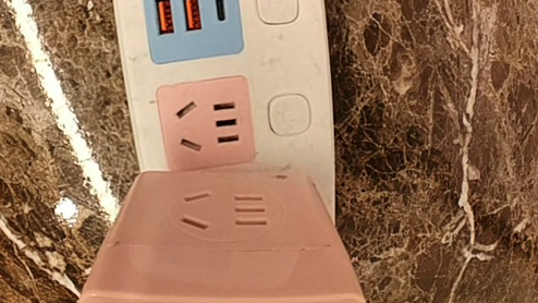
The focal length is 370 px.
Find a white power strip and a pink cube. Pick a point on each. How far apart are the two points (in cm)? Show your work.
White power strip: at (218, 1), depth: about 12.7 cm
Pink cube: at (223, 288), depth: about 6.7 cm
Difference across the image: about 7.7 cm
Depth difference = 12.7 - 6.7 = 6.0 cm
Distance = sqrt(difference across the image^2 + depth difference^2) = sqrt(7.7^2 + 6.0^2) = 9.8 cm
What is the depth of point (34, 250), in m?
0.183
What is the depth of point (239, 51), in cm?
13.2
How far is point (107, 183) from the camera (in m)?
0.175
